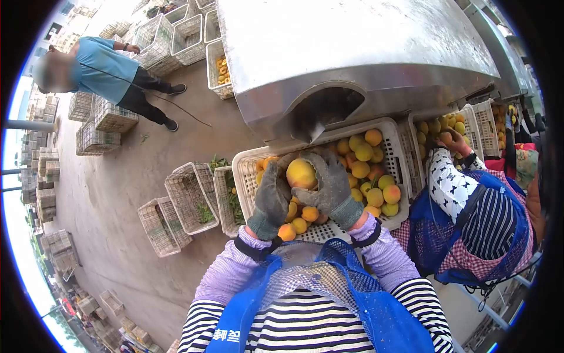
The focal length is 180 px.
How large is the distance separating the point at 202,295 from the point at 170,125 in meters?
1.704

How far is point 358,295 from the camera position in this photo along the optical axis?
0.207 m

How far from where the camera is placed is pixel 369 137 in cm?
57.5

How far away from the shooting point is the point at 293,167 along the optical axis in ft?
1.126

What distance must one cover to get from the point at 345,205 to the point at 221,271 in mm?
268

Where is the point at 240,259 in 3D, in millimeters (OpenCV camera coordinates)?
(-72, 162, 315)

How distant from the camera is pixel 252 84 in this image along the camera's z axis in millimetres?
201

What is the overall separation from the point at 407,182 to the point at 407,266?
0.306 m

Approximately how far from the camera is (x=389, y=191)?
506mm

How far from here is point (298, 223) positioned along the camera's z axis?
65.5cm

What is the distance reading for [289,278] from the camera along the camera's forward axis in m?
0.233

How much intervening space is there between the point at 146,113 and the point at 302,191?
5.478 feet

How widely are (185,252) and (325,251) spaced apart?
1.770 metres

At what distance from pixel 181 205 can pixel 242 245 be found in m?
1.359

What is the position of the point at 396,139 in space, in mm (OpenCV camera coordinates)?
(381, -114, 478)

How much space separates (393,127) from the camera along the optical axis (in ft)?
1.556

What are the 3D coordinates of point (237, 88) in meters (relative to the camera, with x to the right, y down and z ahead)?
(-0.050, -0.108, 0.204)

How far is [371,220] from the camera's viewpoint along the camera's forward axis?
0.969 ft
